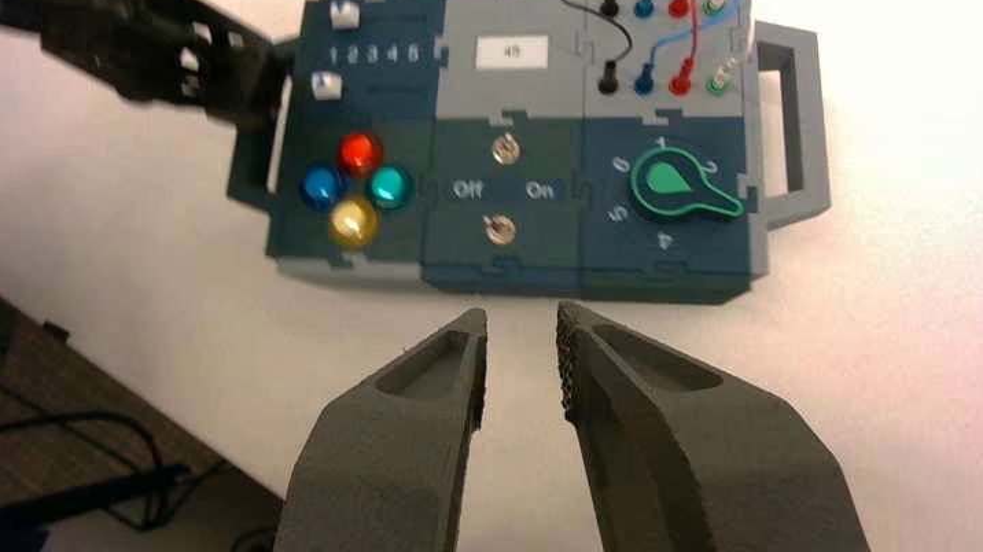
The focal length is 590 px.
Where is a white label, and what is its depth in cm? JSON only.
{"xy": [511, 54], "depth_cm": 39.9}
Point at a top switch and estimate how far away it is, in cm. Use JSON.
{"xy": [505, 151], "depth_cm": 38.2}
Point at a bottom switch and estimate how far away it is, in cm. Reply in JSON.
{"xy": [500, 231], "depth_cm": 37.0}
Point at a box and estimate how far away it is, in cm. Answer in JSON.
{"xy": [511, 265], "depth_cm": 36.4}
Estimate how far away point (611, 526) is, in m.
0.106
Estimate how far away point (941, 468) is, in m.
0.373
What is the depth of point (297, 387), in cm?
45.7
